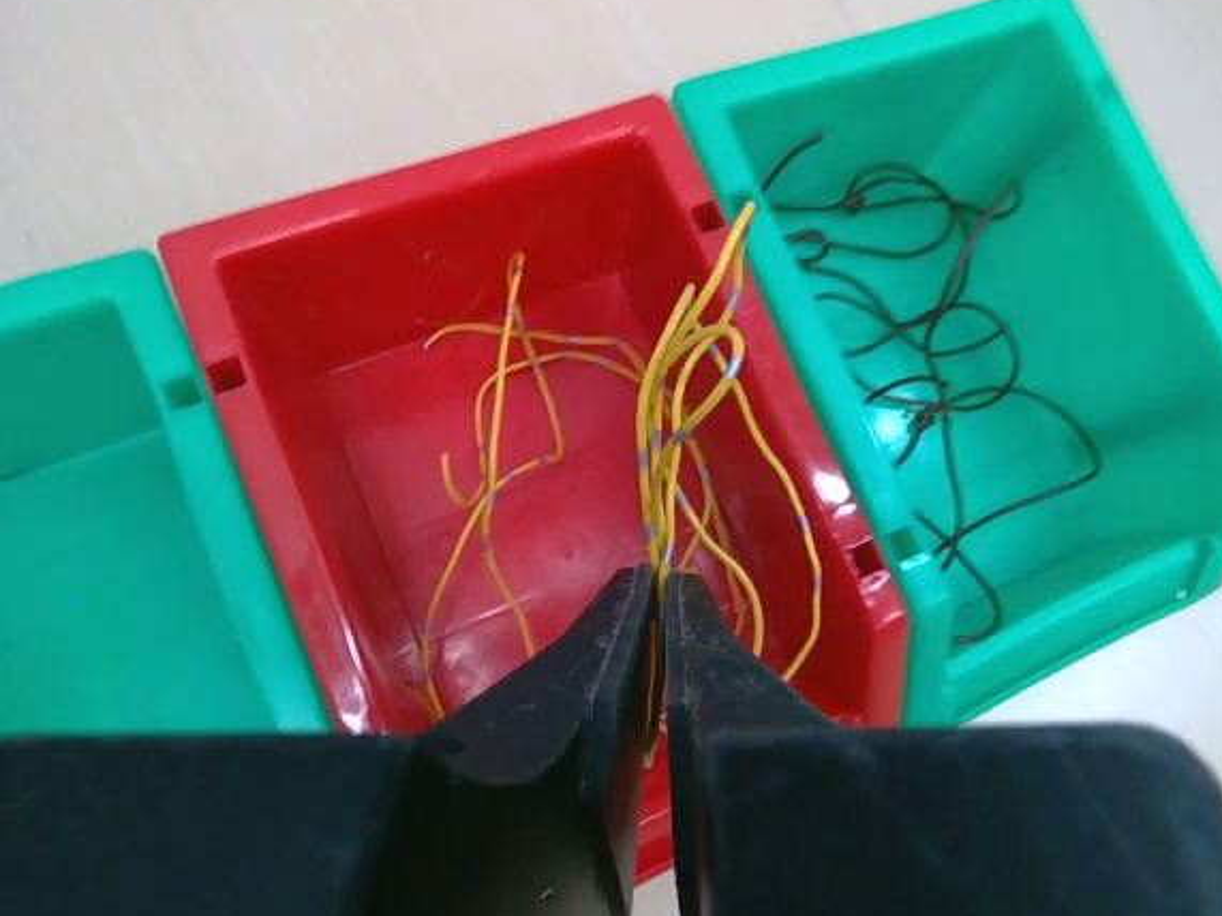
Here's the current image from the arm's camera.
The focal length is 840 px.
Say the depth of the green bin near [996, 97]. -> Somewhere near 24.3 centimetres.
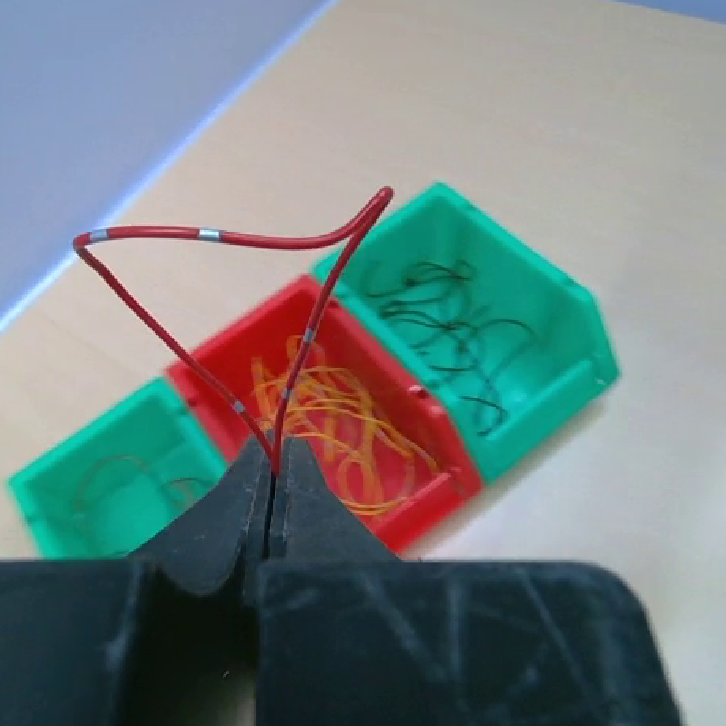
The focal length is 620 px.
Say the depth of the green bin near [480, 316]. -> Somewhere near 47.5 centimetres.
